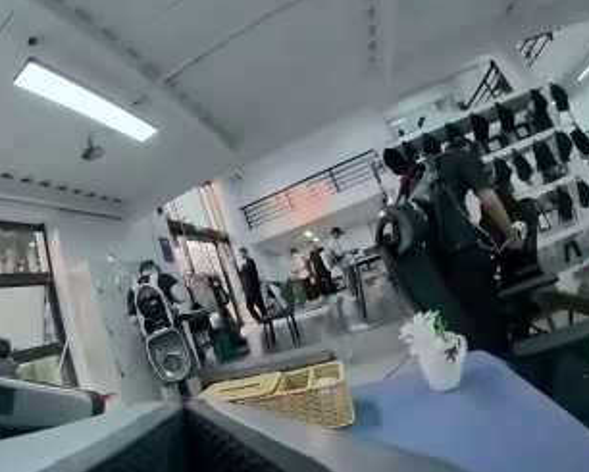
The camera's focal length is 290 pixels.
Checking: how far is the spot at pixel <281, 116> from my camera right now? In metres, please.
3.453 m
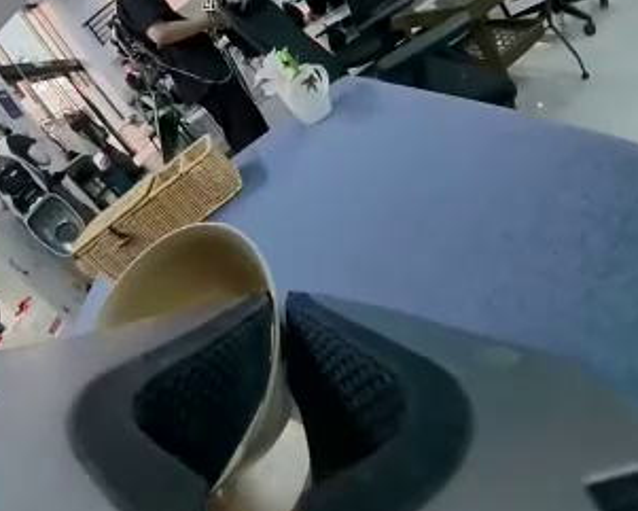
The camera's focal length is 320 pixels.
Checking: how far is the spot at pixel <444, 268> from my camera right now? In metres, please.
0.243 m
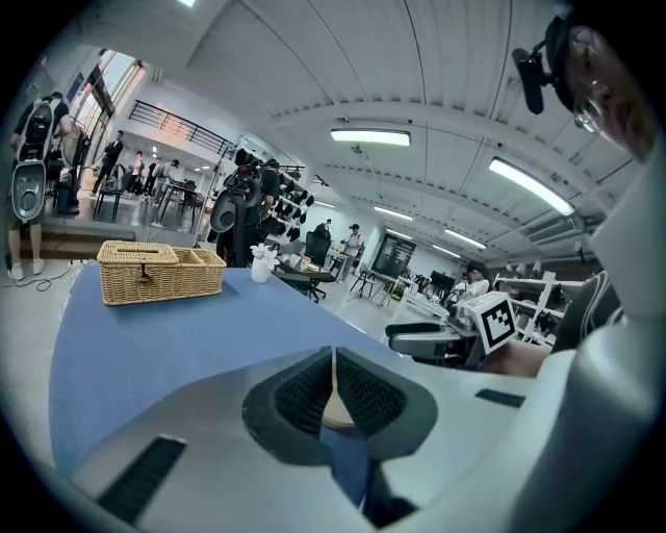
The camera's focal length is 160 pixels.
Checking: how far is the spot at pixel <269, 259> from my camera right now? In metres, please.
0.542 m
